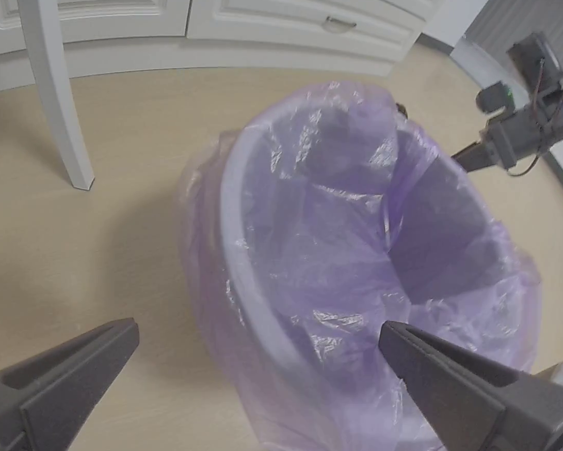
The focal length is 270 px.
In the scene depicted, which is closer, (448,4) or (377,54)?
(377,54)

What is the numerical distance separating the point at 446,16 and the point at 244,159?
7.700 ft

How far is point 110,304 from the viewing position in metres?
0.274

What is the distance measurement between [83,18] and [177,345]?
0.532m

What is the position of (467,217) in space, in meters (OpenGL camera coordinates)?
(0.168, 0.004, -0.215)

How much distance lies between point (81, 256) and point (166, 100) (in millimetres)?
334

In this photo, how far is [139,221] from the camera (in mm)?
333

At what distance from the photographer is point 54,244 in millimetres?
272

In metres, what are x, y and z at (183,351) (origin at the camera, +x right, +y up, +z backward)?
(-0.109, -0.147, -0.284)

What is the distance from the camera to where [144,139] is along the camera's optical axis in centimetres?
39.5

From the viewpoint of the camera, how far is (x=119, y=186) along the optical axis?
0.343 metres

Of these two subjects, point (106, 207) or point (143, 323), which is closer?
point (143, 323)

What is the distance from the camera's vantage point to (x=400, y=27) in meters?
0.675

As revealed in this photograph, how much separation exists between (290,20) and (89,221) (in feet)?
1.932

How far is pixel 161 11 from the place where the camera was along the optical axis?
0.365 m

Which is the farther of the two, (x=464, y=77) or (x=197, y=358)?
(x=464, y=77)

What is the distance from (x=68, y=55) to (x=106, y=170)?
26.6 centimetres

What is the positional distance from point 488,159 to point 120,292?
17.69 inches

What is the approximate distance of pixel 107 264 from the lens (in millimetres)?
291

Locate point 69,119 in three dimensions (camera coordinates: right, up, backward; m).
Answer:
(-0.225, 0.108, -0.219)

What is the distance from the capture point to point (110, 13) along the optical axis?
1.052 ft

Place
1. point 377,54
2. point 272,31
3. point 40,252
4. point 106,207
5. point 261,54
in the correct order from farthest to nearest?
1. point 377,54
2. point 261,54
3. point 272,31
4. point 106,207
5. point 40,252

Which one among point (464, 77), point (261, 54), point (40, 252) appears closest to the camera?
point (40, 252)
